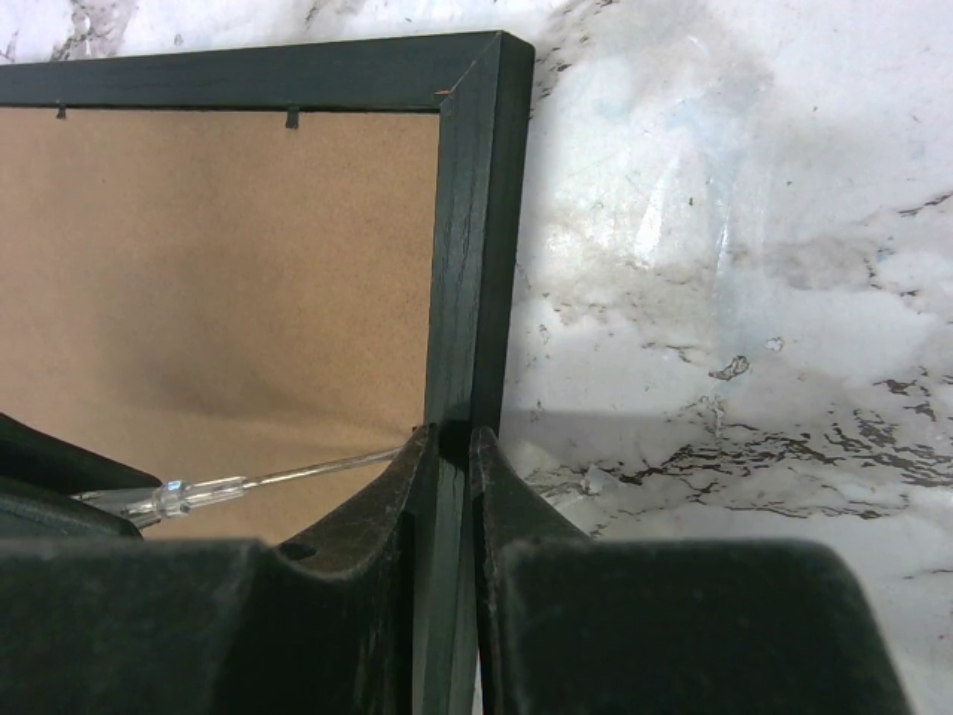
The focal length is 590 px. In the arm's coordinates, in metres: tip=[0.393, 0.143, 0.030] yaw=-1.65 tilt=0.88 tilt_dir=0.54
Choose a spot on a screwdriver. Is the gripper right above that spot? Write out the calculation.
Screwdriver: at (173, 499)
Spot straight below the gripper: (462, 436)
Gap right in the image ≈ -0.067 m
Gap up in the image ≈ -0.018 m
Image right, in the arm's axes = (cos(yaw), sin(yaw)) = (cos(-1.65), sin(-1.65)) = (-0.079, -0.997)
Image up, in the arm's axes = (-sin(yaw), cos(yaw)) = (0.997, -0.079)
Move = gap right * image right + gap up * image up = -0.067 * (-0.079, -0.997) + (-0.018) * (0.997, -0.079) = (-0.013, 0.068) m
New position = tip + move = (0.393, 0.143) + (-0.013, 0.068) = (0.380, 0.211) m
Length of the move = sqrt((-0.013)^2 + 0.068^2) = 0.069 m
Lined up (within 0.02 m)? 0.069 >= 0.02, so no
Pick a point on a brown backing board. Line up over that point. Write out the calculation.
Brown backing board: at (216, 271)
Spot straight below the gripper: (462, 436)
Gap right in the image ≈ -0.102 m
Gap up in the image ≈ 0.041 m
Image right, in the arm's axes = (cos(yaw), sin(yaw)) = (cos(-1.65), sin(-1.65)) = (-0.079, -0.997)
Image up, in the arm's axes = (-sin(yaw), cos(yaw)) = (0.997, -0.079)
Move = gap right * image right + gap up * image up = -0.102 * (-0.079, -0.997) + 0.041 * (0.997, -0.079) = (0.049, 0.098) m
New position = tip + move = (0.393, 0.143) + (0.049, 0.098) = (0.442, 0.241) m
Length of the move = sqrt(0.049^2 + 0.098^2) = 0.110 m
Lined up before the move (within 0.02 m)? 0.110 >= 0.02, so no
